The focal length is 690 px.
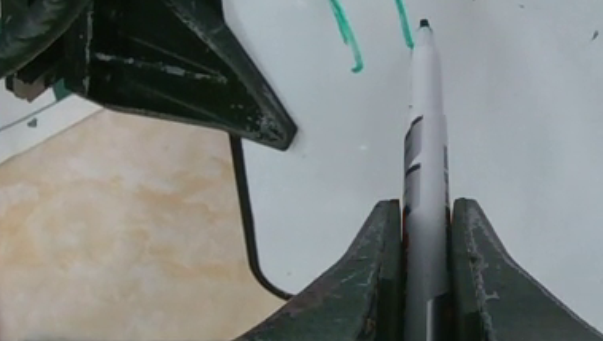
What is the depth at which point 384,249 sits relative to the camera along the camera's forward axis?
106 millimetres

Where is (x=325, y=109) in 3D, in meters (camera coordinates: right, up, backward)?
(0.010, 0.024, -0.276)

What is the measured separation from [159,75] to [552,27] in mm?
148

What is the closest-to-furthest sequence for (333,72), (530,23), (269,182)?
1. (530,23)
2. (333,72)
3. (269,182)

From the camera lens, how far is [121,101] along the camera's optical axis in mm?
286

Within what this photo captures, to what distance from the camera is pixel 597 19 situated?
210 millimetres

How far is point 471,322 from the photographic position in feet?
0.265

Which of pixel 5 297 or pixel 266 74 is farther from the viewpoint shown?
pixel 5 297

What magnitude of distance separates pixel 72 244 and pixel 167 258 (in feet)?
0.190

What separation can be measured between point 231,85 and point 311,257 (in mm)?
93

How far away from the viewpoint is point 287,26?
26.1cm

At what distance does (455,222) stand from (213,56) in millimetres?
166

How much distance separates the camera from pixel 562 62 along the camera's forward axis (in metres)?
0.224

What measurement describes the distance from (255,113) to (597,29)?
133mm

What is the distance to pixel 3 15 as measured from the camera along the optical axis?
0.864ft

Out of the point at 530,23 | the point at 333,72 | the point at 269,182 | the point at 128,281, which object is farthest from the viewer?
the point at 128,281

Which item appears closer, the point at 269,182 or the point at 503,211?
the point at 503,211

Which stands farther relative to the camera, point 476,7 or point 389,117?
point 389,117

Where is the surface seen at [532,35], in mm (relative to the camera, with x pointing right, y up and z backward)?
(78, 46, -222)

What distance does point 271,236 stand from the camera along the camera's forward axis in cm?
33.0

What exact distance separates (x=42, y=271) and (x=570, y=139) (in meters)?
0.307

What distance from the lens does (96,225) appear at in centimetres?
42.0

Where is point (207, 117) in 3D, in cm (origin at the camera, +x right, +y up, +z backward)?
(-3.5, 2.1, -28.1)
